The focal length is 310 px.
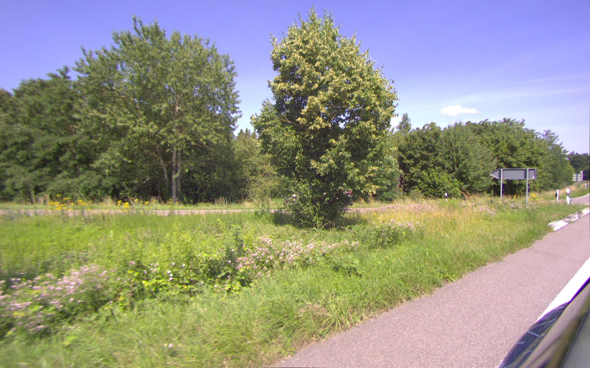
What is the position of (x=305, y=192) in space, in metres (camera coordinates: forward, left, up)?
(9.25, -0.43, -0.34)

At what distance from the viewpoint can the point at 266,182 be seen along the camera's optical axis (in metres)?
30.7

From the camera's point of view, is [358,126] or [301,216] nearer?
[358,126]

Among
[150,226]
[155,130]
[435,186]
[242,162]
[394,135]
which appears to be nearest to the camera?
[150,226]

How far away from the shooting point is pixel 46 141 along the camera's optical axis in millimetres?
26999

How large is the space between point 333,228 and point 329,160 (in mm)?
1935

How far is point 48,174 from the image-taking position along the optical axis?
92.0 feet

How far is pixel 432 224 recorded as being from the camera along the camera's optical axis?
8901mm

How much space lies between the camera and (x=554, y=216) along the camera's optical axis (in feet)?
37.5

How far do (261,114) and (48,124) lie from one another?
29.3 meters

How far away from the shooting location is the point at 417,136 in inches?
1433

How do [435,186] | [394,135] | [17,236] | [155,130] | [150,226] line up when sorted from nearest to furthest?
1. [17,236]
2. [150,226]
3. [155,130]
4. [435,186]
5. [394,135]

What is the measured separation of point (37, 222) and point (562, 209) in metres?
21.7

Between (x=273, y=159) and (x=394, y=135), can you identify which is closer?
(x=273, y=159)

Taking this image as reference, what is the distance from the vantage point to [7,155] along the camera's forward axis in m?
28.5

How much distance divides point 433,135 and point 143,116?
3110 cm

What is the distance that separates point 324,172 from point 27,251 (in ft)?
28.8

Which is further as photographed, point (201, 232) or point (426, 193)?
point (426, 193)

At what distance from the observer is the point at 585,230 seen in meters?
9.70

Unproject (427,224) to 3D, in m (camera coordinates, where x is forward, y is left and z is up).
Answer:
(9.27, -4.15, -1.29)

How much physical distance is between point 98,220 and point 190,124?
16.0 m

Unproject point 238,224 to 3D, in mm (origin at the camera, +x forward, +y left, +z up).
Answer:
(9700, 1676, -1366)

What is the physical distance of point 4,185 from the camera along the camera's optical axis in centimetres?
2846
